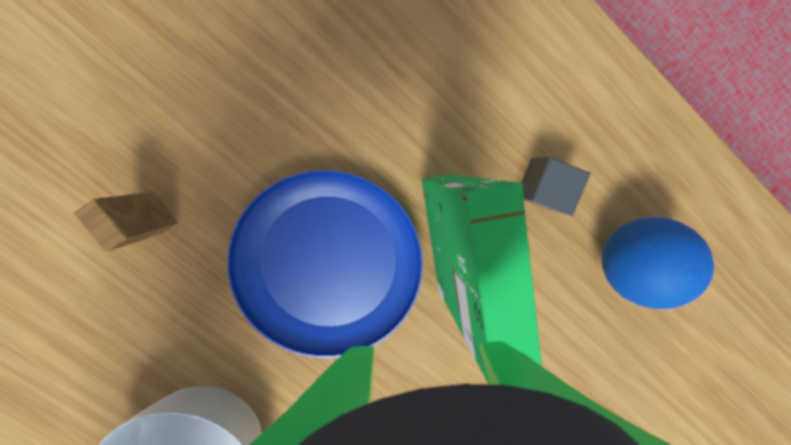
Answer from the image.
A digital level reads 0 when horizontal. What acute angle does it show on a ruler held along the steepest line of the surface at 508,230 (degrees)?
0
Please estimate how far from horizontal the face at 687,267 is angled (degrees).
11
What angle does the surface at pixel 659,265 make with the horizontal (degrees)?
36
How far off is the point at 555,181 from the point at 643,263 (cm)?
7.9
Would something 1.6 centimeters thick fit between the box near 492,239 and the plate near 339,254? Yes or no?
no
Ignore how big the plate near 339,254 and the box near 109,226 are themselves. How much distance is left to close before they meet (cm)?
4.4
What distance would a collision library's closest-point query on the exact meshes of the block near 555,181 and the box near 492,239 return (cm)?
4.8
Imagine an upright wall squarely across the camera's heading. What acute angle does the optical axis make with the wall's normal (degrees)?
80
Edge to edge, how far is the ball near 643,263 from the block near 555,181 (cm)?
3.8
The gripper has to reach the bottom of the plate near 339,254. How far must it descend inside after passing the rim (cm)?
1.4
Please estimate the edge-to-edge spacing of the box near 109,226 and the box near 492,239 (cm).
18.5
